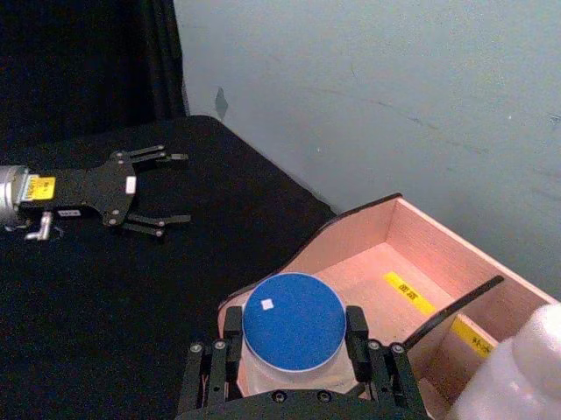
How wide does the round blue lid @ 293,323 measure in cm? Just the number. 4.6
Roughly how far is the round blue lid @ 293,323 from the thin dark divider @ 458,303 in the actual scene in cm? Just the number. 13.8
